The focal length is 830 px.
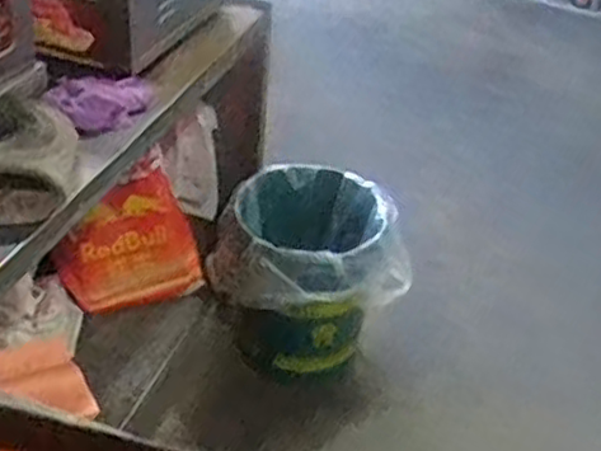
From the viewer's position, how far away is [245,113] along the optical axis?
5.439 feet

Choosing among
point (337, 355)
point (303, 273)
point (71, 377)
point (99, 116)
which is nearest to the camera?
point (99, 116)

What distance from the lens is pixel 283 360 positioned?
1.67 m

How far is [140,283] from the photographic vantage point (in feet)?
5.17

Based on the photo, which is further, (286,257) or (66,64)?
(286,257)

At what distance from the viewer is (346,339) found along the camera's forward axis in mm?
1659

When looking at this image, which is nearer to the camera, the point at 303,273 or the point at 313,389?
the point at 303,273

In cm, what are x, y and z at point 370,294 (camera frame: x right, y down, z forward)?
(13.7, 13.4, 162.3)

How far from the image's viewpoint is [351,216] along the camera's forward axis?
166.1 centimetres

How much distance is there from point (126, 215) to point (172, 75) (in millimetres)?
284

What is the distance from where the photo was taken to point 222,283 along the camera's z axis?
156.4 centimetres

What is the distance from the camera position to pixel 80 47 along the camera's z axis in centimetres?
121.9

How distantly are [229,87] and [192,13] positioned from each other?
8.52 inches

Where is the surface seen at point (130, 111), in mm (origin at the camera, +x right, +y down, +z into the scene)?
(-235, -158, 1145)

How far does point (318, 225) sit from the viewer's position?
170.9 centimetres

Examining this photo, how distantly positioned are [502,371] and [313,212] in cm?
66.4

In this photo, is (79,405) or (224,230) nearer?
(79,405)

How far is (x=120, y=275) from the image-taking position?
1558mm

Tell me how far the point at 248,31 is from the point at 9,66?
50.7 centimetres

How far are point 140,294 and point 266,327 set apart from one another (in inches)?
10.01

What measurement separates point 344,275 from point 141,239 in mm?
384

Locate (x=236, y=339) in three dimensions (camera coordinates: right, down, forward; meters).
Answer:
(-0.127, 0.229, 1.679)

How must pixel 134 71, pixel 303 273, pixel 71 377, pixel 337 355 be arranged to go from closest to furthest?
pixel 134 71 → pixel 71 377 → pixel 303 273 → pixel 337 355
